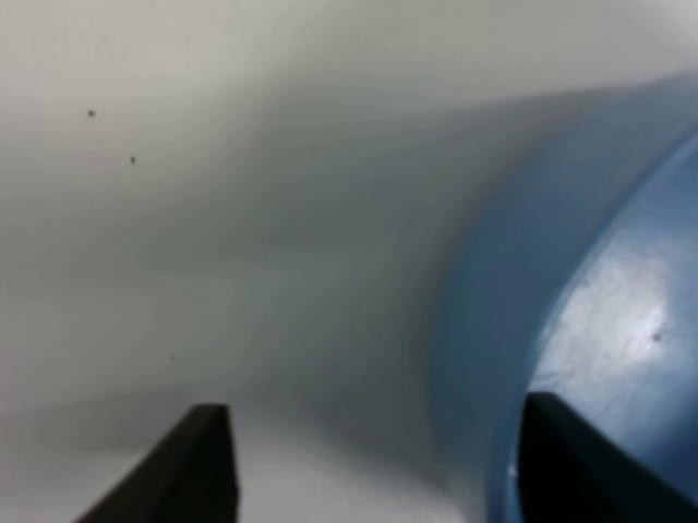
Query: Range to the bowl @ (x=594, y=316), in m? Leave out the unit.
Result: 0.138
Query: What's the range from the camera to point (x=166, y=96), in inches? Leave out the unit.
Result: 4.4
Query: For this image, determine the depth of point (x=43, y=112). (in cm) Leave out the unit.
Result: 10.9
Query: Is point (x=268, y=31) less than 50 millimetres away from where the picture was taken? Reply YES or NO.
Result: NO
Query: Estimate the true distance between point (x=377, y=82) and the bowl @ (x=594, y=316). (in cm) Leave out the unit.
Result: 6.6
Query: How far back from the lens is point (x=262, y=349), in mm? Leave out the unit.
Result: 124
